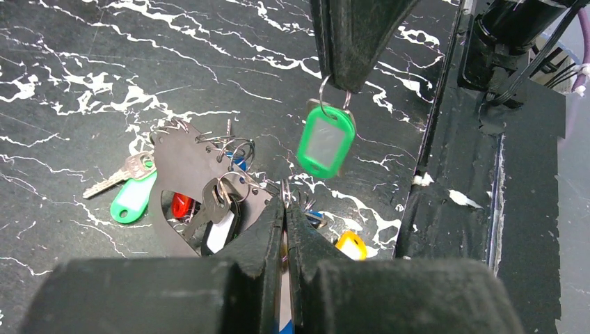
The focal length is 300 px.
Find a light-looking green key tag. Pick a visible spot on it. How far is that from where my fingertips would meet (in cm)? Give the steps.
Where the fingertips would meet: at (284, 205), depth ≈ 14.9 cm
Light-looking green key tag: at (325, 140), depth ≈ 12.8 cm
Ahead = object depth − fingertip depth = 12.8 − 14.9 = -2.1 cm
Right of the fingertips ≈ 1.8 cm
Down from the fingertips ≈ -3.0 cm
Straight-line distance = √(ahead² + right² + down²) = √((-2.1)² + 1.8² + (-3.0)²) = 4.1 cm
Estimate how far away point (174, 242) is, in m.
0.188
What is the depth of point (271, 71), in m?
0.282
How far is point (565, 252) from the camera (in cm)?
23.8
